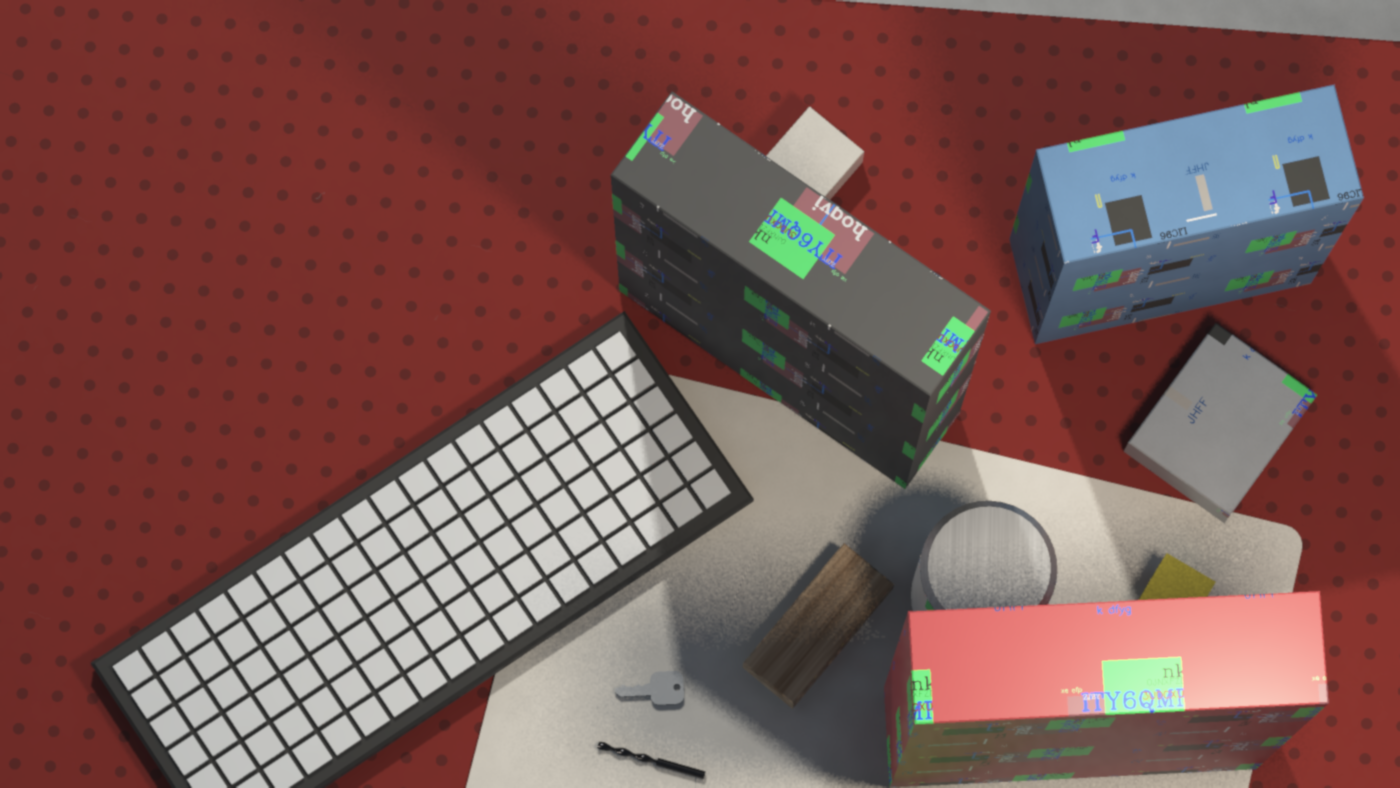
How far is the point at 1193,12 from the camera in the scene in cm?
356.8

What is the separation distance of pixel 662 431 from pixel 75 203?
362 millimetres

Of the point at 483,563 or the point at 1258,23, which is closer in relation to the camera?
the point at 483,563

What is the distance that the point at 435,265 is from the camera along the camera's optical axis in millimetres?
2557

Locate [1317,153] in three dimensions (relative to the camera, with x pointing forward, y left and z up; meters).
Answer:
(2.356, -0.324, 0.126)

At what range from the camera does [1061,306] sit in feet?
8.060

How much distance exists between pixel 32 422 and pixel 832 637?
1.537 ft

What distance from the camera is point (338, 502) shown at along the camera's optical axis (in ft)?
8.251

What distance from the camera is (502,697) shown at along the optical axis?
2508mm

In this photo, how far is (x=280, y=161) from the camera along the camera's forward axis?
8.428 feet

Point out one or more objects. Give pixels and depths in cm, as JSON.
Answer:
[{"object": "can", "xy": [985, 560], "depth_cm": 241.2}, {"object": "box", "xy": [792, 290], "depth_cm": 227.2}]

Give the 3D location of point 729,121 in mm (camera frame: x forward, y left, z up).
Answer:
(2574, -17, 156)

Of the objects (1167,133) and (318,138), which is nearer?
(1167,133)

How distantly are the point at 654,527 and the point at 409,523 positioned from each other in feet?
0.449

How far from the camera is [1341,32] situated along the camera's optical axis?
11.696ft

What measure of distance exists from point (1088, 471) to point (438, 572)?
370 millimetres

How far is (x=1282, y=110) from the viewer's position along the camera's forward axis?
7.744 feet

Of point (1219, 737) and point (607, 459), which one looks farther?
point (607, 459)
